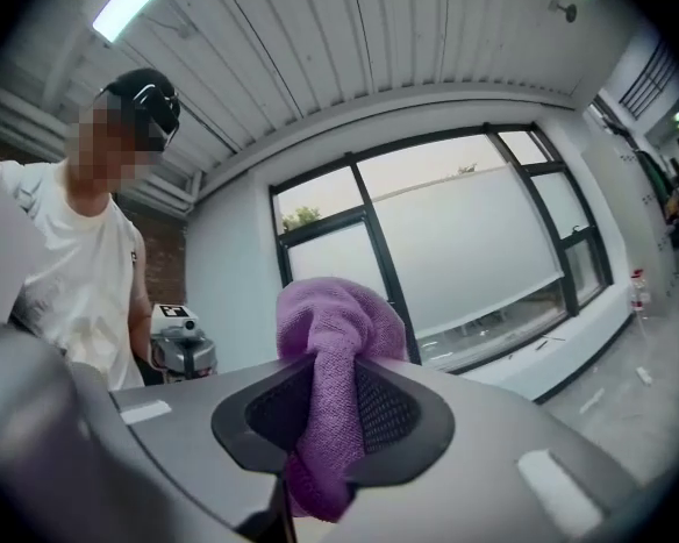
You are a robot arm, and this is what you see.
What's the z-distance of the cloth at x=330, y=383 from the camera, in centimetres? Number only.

8.5

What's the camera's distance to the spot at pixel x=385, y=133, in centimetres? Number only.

142.2

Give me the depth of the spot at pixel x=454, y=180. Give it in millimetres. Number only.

1378

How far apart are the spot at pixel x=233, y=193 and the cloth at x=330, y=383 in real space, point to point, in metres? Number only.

2.083

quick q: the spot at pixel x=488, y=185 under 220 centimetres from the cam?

yes

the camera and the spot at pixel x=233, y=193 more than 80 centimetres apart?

yes

